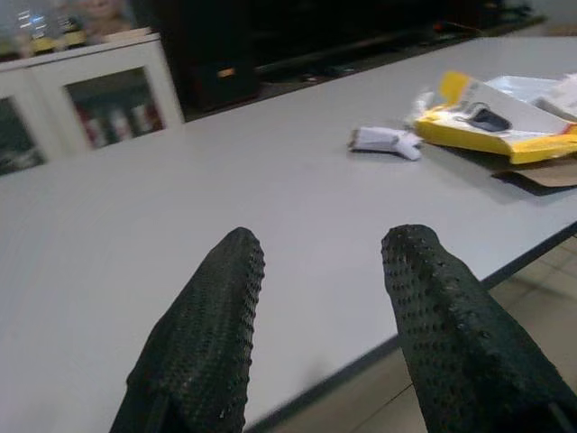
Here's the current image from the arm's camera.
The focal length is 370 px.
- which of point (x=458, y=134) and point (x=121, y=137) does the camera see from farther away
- point (x=121, y=137)
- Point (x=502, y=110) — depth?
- approximately 44.5 centimetres
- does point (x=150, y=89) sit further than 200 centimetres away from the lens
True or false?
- false
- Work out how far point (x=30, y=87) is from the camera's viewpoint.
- approximately 103.3 centimetres
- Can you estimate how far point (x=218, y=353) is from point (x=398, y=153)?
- approximately 45.9 centimetres
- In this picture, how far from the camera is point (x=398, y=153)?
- approximately 48.0 centimetres
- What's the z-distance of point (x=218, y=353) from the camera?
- approximately 6.0 centimetres
